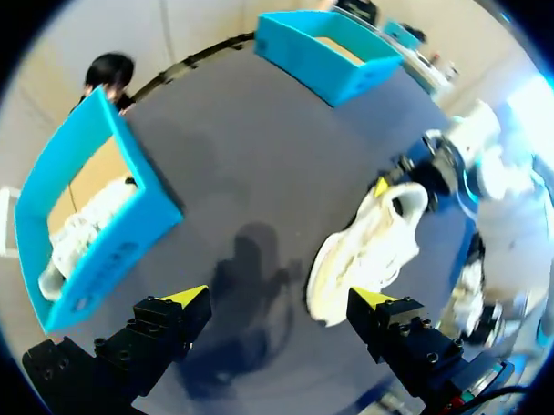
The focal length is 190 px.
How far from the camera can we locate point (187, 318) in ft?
0.244

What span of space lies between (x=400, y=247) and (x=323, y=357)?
250 mm

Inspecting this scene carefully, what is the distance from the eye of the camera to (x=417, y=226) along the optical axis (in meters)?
0.381

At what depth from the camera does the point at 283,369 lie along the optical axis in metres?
0.262

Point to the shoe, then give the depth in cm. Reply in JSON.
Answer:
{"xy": [369, 247], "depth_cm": 24.8}

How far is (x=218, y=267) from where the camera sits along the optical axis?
293 millimetres

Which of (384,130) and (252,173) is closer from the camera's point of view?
(252,173)

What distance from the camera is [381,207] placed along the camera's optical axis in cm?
27.5

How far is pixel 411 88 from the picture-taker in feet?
1.824

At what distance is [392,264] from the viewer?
0.806ft

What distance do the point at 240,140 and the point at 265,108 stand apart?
10.2cm

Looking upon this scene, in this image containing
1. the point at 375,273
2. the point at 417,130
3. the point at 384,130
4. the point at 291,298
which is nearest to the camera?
the point at 375,273

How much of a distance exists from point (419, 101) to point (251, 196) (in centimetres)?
78.9

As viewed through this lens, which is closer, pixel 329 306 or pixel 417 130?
pixel 329 306

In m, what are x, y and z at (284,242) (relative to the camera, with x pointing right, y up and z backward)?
(0.013, -0.059, -0.321)

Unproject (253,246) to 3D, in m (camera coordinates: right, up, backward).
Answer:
(-0.038, -0.063, -0.311)

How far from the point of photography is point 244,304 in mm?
285

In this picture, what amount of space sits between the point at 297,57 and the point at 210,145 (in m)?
0.301
